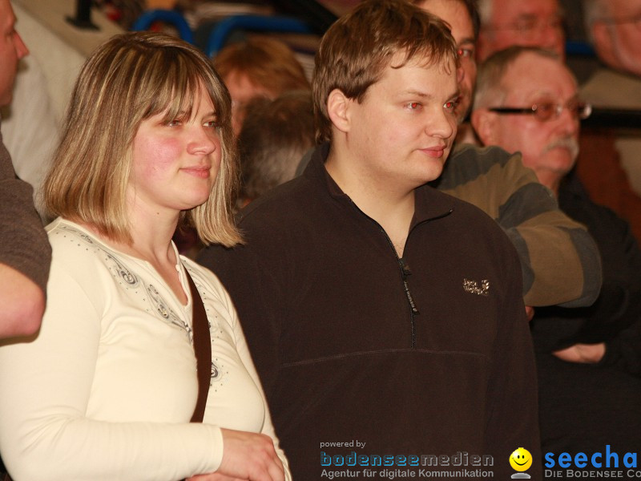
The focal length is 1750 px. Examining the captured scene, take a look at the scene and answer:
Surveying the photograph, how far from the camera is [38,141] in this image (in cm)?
783

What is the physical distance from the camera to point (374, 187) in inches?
191

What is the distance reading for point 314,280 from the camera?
4.55 metres

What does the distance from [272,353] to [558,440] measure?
6.80 feet

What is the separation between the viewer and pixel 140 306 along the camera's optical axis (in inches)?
146

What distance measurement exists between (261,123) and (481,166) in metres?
0.83

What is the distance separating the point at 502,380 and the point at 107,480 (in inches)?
71.2

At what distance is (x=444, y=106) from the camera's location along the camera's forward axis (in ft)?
15.8

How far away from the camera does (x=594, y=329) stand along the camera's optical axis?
6.19 meters

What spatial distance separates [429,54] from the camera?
475 centimetres

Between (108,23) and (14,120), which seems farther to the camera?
(108,23)

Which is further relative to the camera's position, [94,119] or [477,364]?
[477,364]

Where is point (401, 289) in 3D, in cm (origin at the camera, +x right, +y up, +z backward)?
(21, -13, -464)

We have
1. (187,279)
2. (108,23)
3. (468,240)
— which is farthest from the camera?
(108,23)

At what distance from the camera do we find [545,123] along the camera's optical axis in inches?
269

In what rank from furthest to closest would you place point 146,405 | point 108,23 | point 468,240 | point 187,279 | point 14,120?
point 108,23
point 14,120
point 468,240
point 187,279
point 146,405

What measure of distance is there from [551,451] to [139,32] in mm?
2598

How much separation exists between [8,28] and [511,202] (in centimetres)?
218

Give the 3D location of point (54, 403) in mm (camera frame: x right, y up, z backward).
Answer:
(-505, -310, -3327)

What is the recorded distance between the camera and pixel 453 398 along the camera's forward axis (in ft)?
14.8

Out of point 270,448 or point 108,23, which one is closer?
point 270,448

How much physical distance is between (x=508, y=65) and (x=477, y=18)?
47 centimetres

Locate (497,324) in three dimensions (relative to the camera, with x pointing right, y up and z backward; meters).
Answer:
(0.50, -0.24, -4.95)
